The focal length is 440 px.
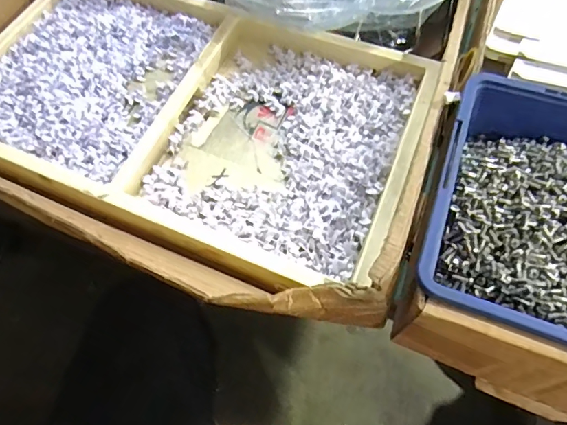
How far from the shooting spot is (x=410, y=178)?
0.248m

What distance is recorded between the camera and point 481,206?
24.4 centimetres

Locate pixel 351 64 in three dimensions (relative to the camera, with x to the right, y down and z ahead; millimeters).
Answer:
(51, -114, 343)

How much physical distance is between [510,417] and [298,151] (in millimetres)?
987

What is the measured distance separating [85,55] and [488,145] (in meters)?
0.283

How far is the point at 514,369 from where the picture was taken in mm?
226

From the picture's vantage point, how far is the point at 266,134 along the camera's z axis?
31.4cm

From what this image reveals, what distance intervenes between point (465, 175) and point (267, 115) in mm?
141

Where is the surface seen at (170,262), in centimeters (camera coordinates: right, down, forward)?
(-6.6, 2.9, 25.1)

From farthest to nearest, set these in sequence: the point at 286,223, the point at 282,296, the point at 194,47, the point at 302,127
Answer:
the point at 194,47 > the point at 302,127 > the point at 286,223 > the point at 282,296

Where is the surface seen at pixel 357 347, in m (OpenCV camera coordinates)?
(0.159, 0.297, 0.997)

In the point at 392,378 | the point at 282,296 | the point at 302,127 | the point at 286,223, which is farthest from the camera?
the point at 392,378

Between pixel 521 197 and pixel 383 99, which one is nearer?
pixel 521 197

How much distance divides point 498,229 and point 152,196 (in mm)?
199

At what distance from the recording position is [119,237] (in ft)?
0.837

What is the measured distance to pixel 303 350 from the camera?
3.230 feet

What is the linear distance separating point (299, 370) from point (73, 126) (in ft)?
2.653

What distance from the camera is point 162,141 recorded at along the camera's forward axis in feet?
0.952

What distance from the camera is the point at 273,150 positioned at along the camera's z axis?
1.008ft

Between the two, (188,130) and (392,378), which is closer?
(188,130)

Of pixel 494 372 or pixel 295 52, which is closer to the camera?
pixel 494 372

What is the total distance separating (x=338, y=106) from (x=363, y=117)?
19 millimetres

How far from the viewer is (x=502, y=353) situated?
21.7cm
